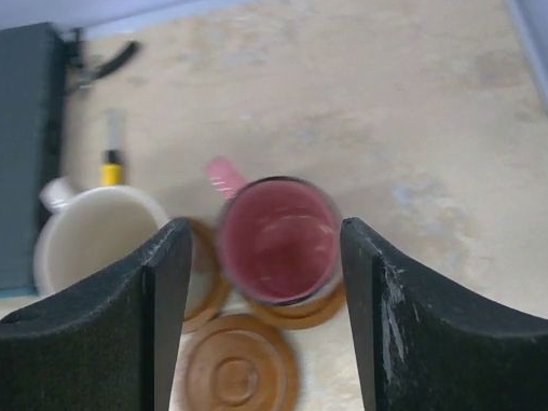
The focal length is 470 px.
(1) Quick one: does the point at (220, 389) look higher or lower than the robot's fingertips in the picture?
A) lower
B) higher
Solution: A) lower
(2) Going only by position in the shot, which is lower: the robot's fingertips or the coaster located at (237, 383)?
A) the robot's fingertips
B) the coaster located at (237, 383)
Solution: B) the coaster located at (237, 383)
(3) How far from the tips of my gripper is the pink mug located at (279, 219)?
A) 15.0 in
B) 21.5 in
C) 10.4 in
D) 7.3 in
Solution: C) 10.4 in
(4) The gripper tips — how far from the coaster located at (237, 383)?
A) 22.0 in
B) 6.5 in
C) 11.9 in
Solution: C) 11.9 in
